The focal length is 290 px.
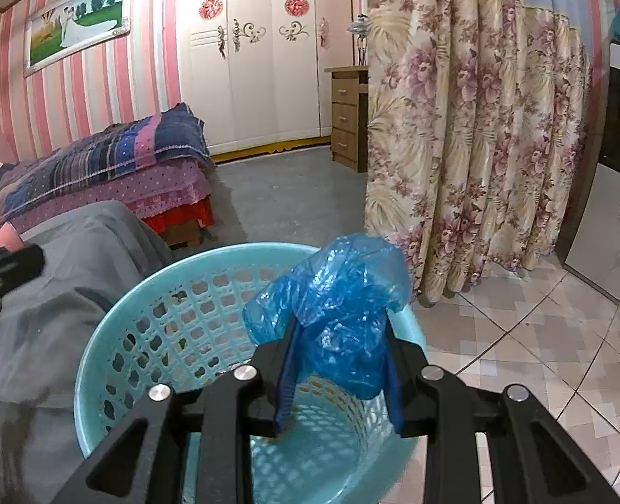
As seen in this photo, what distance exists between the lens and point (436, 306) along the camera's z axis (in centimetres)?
84.3

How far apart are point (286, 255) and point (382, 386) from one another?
19.1 cm

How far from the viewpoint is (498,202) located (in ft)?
2.18

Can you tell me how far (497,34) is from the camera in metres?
0.41

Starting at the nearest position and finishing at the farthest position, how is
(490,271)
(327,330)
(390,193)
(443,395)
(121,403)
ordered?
(443,395) < (327,330) < (121,403) < (390,193) < (490,271)

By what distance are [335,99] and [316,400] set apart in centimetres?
205.8

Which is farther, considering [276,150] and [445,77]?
[276,150]

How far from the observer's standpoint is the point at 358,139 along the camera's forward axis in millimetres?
1821

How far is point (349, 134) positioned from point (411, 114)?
151.6 centimetres

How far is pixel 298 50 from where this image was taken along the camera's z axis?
2.11 m

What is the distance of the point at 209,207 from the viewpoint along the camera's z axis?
1167mm

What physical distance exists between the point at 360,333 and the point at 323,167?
2.10m

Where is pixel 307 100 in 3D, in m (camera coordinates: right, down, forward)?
(-0.045, -1.382, 2.396)

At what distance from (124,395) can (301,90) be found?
104.56 inches

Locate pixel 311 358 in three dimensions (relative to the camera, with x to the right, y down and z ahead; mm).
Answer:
(0, 38, 99)

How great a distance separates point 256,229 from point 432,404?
1342mm

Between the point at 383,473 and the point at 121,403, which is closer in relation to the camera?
the point at 383,473

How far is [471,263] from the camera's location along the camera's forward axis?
784mm

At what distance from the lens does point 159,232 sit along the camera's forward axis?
1.11 meters

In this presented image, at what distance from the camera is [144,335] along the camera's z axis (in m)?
0.23

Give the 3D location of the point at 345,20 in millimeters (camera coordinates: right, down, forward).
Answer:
(276, -2180, 2082)

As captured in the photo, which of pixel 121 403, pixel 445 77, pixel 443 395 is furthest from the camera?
pixel 445 77

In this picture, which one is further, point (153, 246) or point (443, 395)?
point (153, 246)
